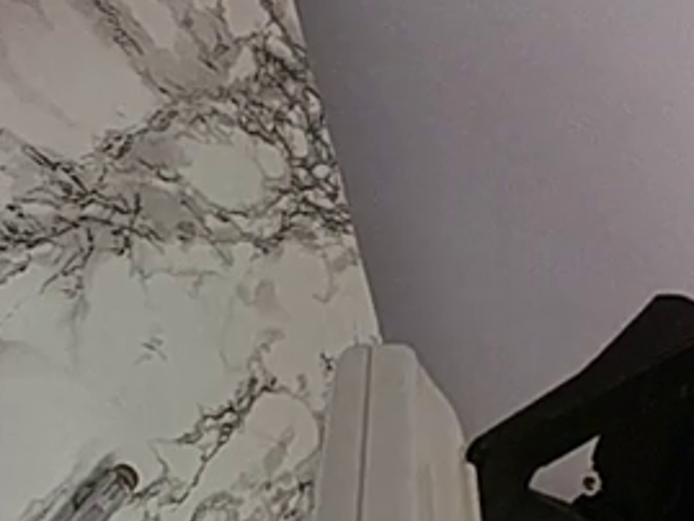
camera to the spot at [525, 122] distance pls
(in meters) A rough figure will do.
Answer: I'd say 0.63 m.
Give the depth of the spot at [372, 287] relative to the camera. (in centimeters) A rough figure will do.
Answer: Its depth is about 70 cm.
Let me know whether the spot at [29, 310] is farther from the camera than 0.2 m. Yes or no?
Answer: Yes.
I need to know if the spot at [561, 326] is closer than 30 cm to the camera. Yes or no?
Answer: No.
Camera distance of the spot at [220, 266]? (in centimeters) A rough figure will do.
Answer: Somewhere near 49 cm.
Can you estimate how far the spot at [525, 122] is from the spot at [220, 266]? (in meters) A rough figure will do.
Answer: Estimated: 0.27 m.
